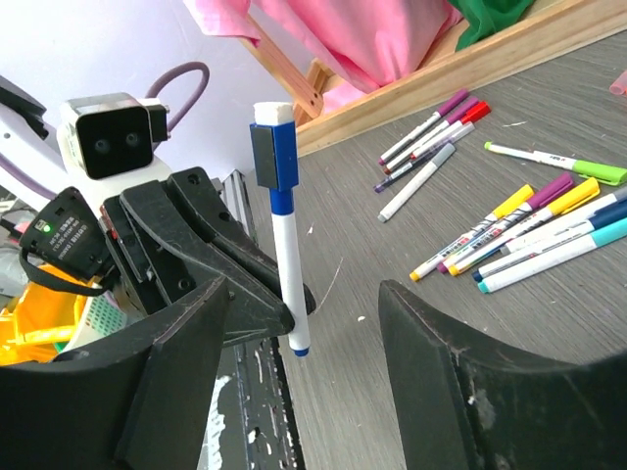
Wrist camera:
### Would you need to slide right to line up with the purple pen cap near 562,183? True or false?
True

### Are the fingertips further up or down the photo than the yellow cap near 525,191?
Down

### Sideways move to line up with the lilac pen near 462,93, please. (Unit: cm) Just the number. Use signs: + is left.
-19.9

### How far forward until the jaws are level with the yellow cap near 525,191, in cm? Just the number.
18.0

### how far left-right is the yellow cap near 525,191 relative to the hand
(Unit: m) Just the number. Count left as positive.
-0.204

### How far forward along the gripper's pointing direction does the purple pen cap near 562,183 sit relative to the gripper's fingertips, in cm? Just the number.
17.0

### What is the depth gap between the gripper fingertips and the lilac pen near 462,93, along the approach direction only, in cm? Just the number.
37.2

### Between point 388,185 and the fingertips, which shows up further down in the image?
The fingertips

